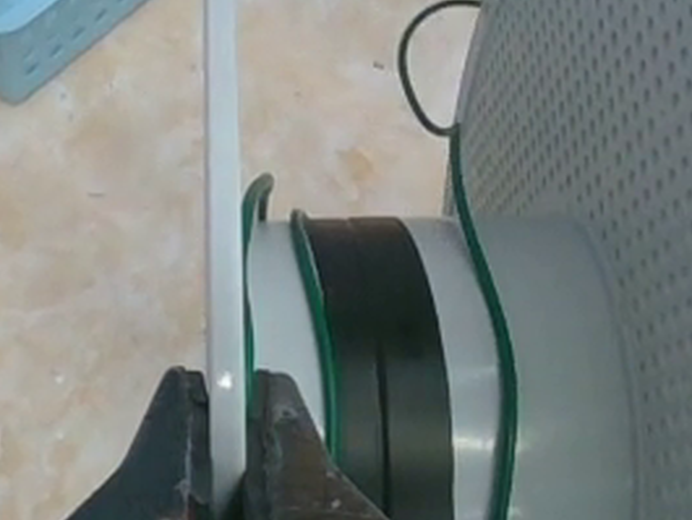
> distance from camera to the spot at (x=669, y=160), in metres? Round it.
approx. 0.15m
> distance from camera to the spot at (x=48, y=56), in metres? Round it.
approx. 0.53m
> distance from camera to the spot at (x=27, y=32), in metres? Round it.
approx. 0.49m
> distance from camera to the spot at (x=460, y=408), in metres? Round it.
approx. 0.17m
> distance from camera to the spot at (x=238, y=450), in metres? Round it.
approx. 0.11m
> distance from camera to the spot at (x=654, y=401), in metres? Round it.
approx. 0.16m
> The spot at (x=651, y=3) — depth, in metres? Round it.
approx. 0.16m
